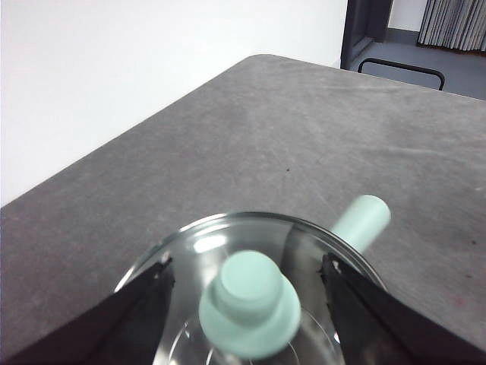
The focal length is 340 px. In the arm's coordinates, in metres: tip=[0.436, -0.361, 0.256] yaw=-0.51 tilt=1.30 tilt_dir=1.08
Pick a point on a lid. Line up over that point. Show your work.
Lid: pixel (296, 243)
Where the gripper would land: (262, 348)
Error right in the picture ≈ 0.023 m
Error up in the picture ≈ 0.073 m
Picture right, in the arm's axes = (cos(yaw), sin(yaw)) = (cos(-0.51), sin(-0.51)) = (0.873, -0.488)
Picture up, in the arm's axes = (-sin(yaw), cos(yaw)) = (0.488, 0.873)
Move = error right × picture right + error up × picture up = 0.023 × (0.873, -0.488) + 0.073 × (0.488, 0.873) = (0.056, 0.053) m
New position = tip + move = (0.436, -0.361) + (0.056, 0.053) = (0.492, -0.308) m
Length of the move = √(0.056² + 0.053²) = 0.077 m
Lined up before the move (within 0.02 m)? 0.077 ≥ 0.02, so no
